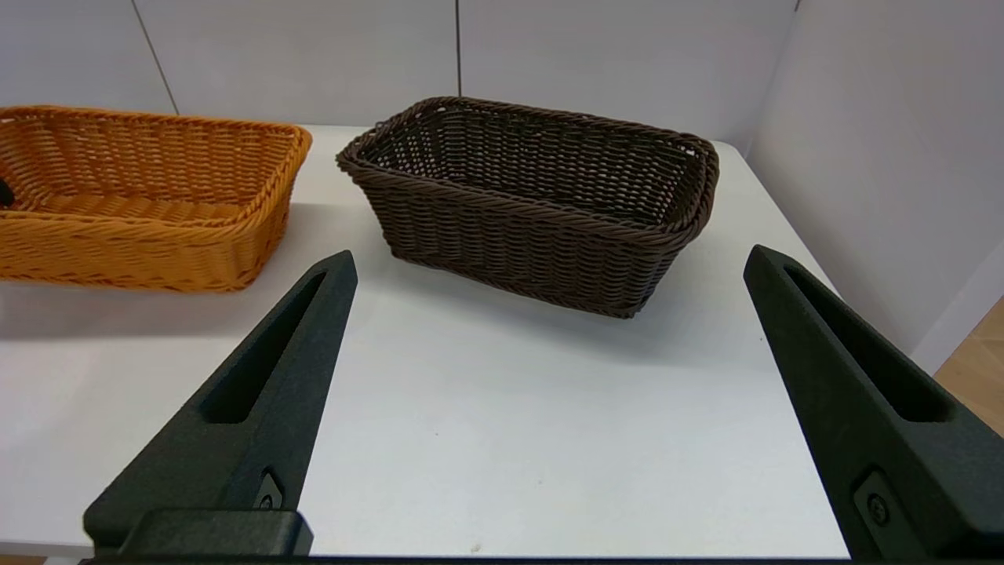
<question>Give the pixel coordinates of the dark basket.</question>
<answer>[533, 243]</answer>
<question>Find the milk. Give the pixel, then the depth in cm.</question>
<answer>not in the image</answer>
